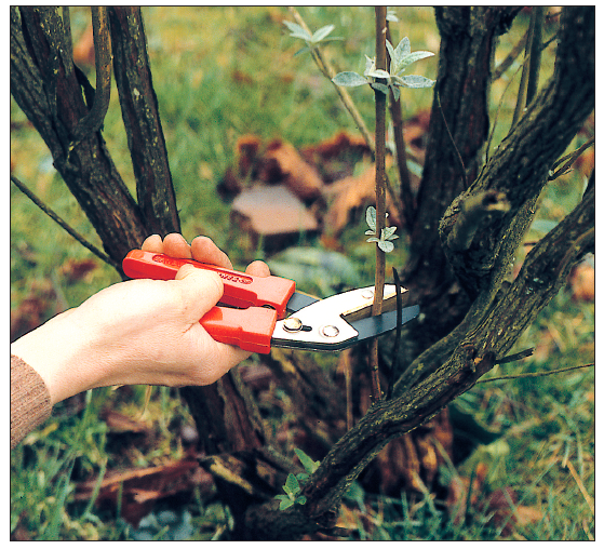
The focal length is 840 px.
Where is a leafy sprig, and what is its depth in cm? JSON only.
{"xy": [391, 76], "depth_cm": 50.0}
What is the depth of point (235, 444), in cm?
70.9
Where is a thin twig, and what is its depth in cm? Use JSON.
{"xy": [379, 193], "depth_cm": 53.6}
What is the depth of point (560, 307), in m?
0.946
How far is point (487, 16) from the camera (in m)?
0.617
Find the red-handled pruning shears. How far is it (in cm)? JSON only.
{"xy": [273, 306], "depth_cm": 63.9}
